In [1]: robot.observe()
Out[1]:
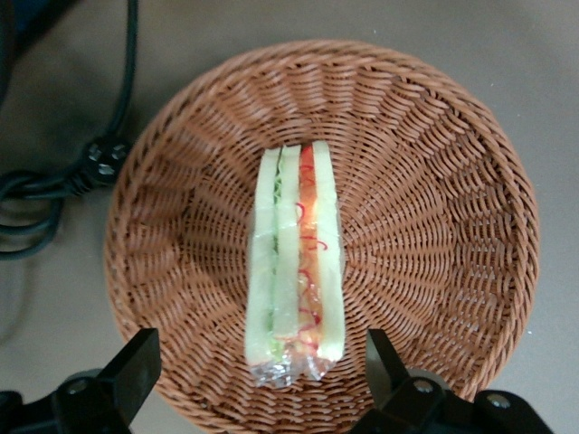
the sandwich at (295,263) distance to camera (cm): 19.0
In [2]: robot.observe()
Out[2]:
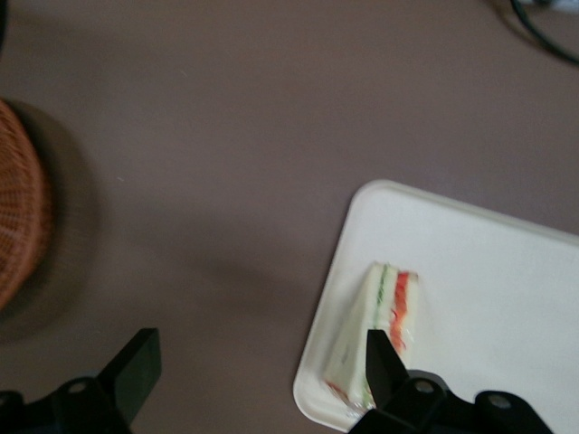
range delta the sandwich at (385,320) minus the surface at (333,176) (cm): -5.4
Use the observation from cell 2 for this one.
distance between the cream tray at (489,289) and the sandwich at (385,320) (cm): 12.5
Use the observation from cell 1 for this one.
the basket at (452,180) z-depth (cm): 26.4
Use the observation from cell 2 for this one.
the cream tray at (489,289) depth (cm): 36.1
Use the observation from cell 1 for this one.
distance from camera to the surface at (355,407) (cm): 27.5
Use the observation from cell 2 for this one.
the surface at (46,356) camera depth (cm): 41.3
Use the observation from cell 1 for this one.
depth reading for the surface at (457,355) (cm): 26.2
